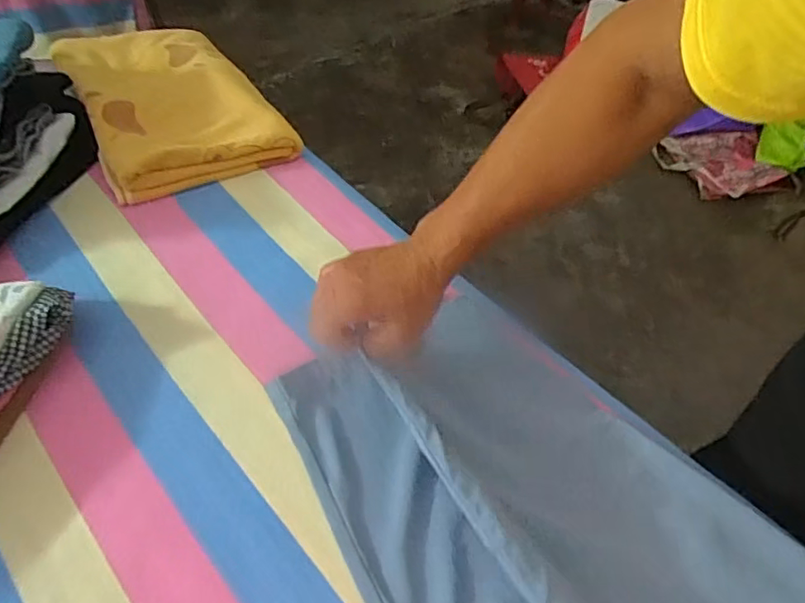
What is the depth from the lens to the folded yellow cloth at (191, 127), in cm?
76.3
